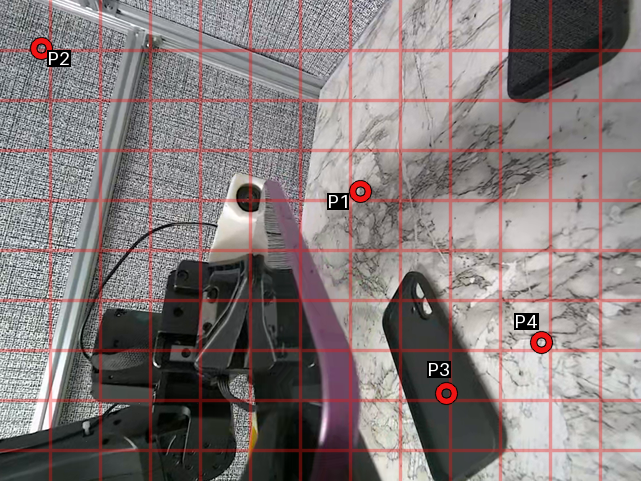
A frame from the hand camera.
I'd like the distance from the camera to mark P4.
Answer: 9 inches
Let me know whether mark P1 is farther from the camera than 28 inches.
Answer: no
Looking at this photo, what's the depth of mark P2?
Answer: 25 inches
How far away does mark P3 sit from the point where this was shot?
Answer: 11 inches
